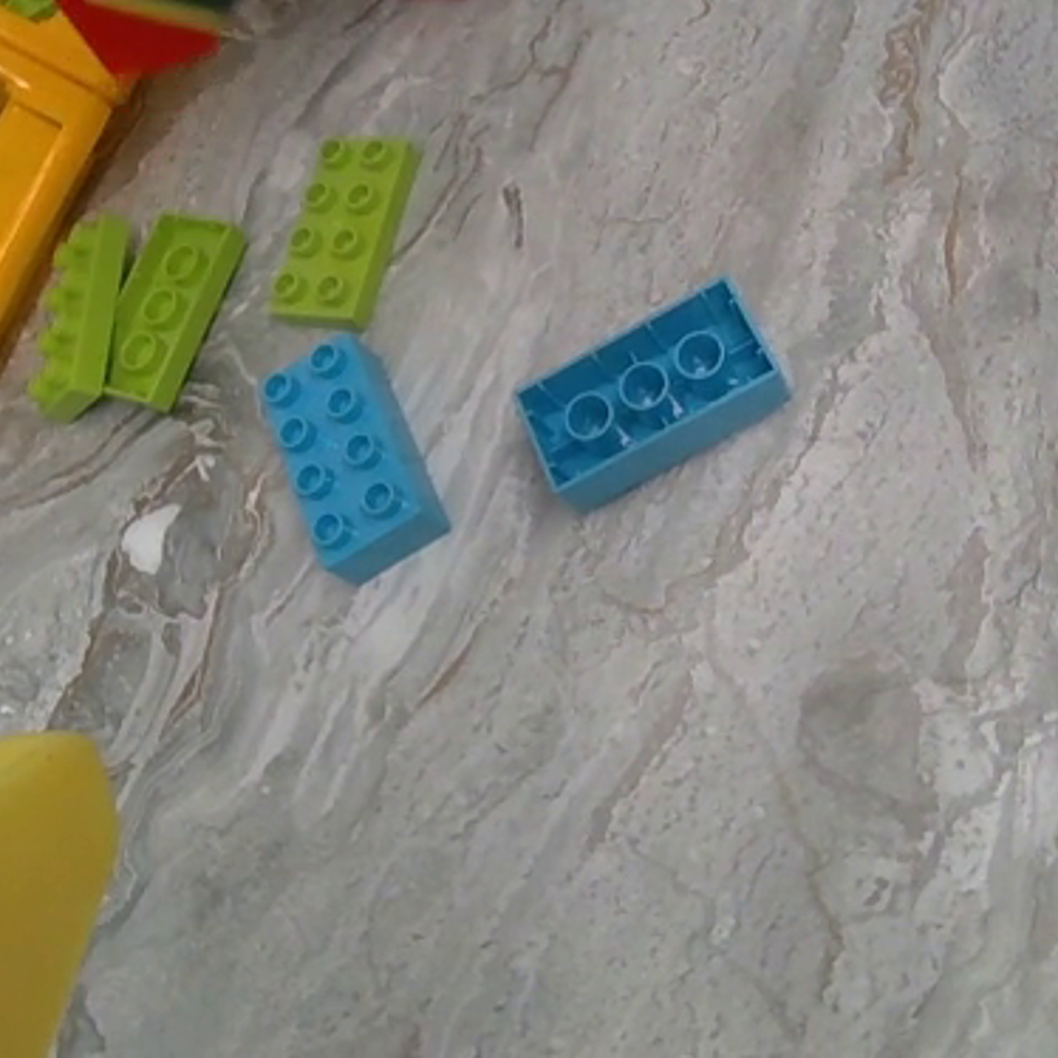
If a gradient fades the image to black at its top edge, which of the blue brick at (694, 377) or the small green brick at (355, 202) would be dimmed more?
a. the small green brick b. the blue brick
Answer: a
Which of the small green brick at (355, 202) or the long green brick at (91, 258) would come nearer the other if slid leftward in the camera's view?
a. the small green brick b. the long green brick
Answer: a
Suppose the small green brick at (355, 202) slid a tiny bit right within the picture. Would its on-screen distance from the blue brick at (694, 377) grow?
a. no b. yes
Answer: a
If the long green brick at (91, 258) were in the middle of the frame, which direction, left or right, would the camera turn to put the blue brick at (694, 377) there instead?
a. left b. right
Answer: b
